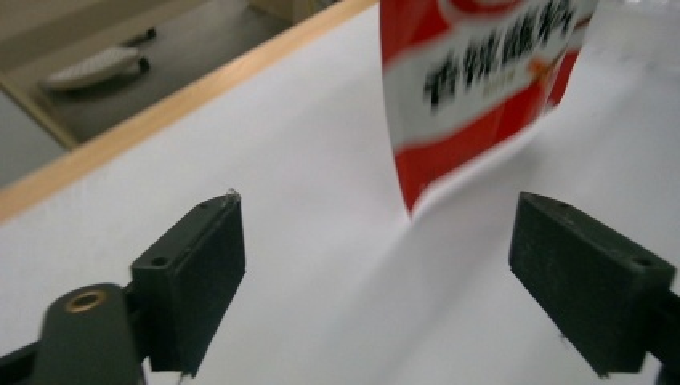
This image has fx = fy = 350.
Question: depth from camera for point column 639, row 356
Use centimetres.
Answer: From where the picture was taken, point column 639, row 356 is about 6.5cm away.

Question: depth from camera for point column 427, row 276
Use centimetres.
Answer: From where the picture was taken, point column 427, row 276 is about 24.5cm away.

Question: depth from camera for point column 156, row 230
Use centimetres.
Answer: From where the picture was taken, point column 156, row 230 is about 30.2cm away.

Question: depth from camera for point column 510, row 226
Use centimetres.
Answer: From where the picture was taken, point column 510, row 226 is about 26.0cm away.

